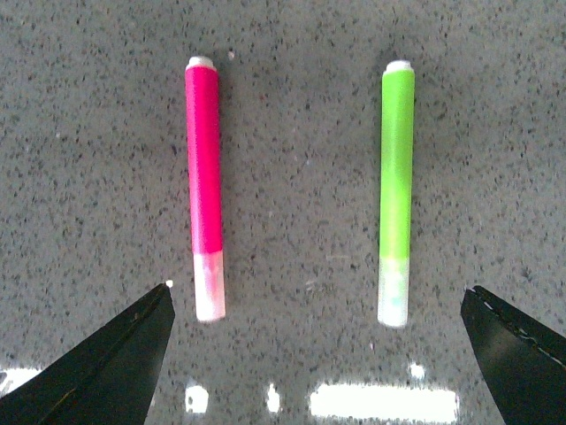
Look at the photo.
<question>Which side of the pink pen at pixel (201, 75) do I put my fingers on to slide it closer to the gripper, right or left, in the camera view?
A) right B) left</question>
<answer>B</answer>
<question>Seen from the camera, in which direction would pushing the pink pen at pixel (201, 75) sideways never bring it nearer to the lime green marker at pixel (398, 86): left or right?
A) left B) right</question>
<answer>A</answer>
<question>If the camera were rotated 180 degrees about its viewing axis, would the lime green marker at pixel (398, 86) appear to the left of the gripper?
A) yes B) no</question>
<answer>A</answer>
